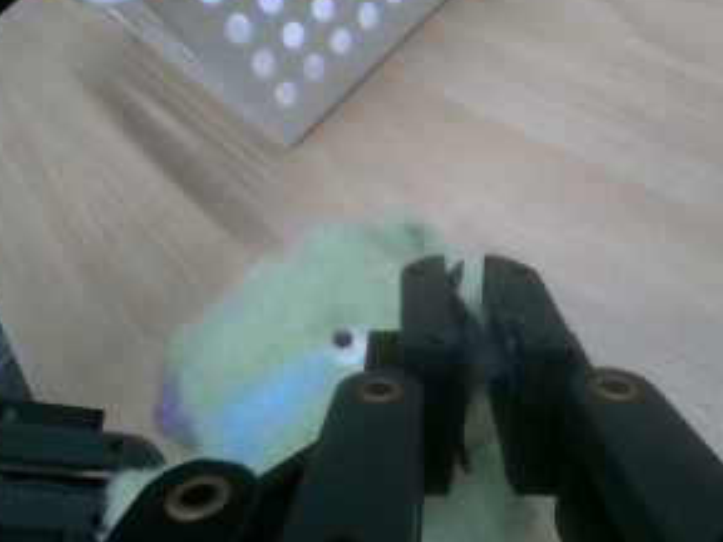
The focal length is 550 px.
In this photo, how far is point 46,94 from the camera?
1.157 feet

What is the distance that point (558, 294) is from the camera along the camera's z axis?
0.490 ft

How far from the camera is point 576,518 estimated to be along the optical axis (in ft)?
0.218

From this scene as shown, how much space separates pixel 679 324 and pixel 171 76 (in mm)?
273

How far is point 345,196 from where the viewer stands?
0.203 meters

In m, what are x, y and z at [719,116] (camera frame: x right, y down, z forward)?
(0.107, -0.046, 0.152)

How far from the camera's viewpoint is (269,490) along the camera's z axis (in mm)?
61

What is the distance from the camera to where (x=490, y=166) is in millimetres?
180

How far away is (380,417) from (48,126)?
33.8cm

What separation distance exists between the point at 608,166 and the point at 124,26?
31.8 centimetres

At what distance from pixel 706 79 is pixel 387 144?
0.109 meters

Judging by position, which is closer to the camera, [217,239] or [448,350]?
[448,350]

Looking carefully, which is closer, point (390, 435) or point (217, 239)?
point (390, 435)

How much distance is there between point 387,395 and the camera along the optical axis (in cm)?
7.0

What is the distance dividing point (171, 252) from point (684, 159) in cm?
19.0

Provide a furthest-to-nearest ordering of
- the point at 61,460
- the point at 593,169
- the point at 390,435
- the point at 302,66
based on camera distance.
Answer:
the point at 302,66 > the point at 593,169 > the point at 61,460 > the point at 390,435

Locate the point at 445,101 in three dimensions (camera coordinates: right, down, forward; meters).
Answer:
(0.032, -0.064, 0.203)

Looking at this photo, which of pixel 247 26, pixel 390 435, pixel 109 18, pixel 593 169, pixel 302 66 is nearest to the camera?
pixel 390 435

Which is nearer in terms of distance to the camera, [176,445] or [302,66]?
[176,445]

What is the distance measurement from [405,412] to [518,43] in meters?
0.179

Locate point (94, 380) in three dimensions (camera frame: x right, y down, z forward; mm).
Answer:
(-100, 41, 215)

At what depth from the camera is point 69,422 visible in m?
0.143

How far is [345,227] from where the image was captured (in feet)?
0.639
